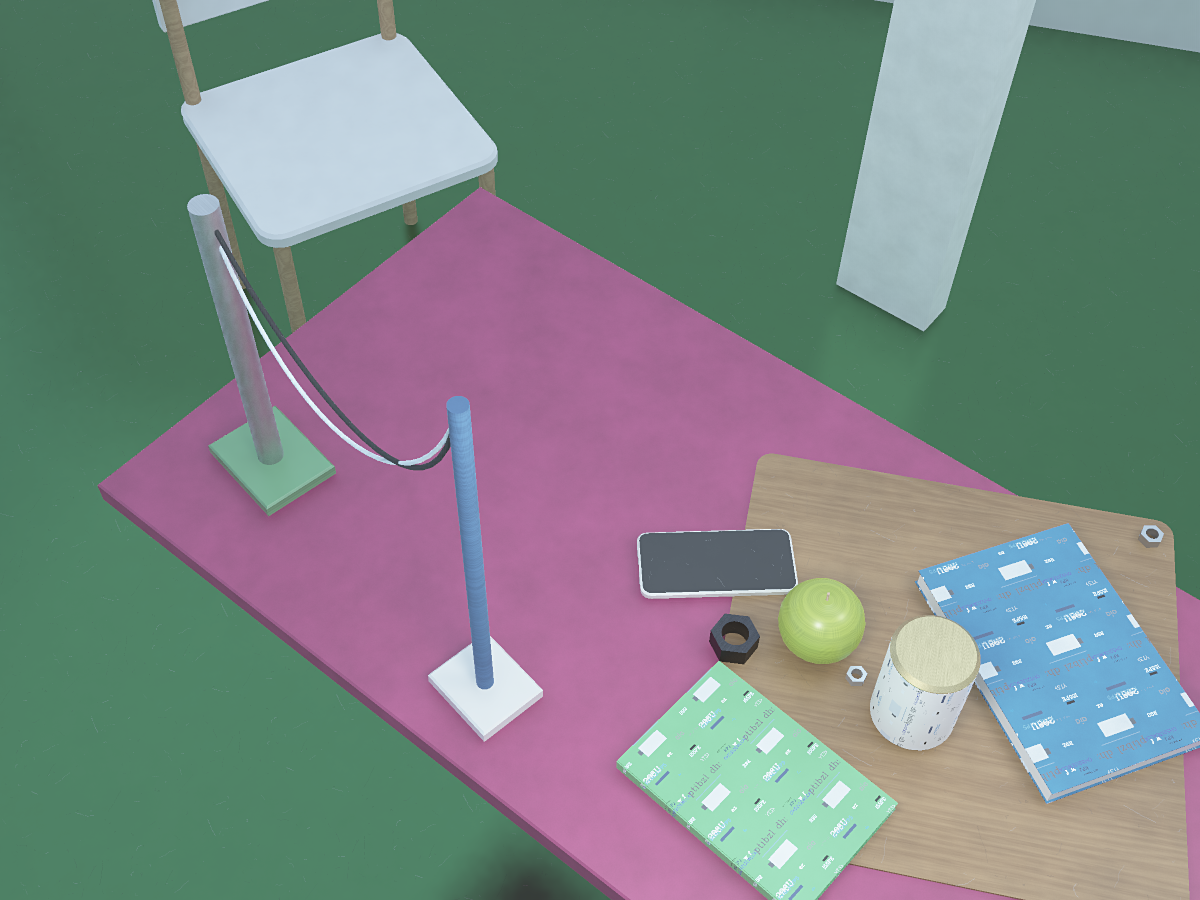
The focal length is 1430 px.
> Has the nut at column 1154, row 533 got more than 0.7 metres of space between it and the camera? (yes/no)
Yes.
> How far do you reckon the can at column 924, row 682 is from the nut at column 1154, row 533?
~0.37 metres.
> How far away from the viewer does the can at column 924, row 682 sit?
~1.15 metres.
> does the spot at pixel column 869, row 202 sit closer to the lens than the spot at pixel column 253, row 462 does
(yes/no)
No.
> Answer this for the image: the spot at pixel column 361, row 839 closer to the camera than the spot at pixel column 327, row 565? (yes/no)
No.
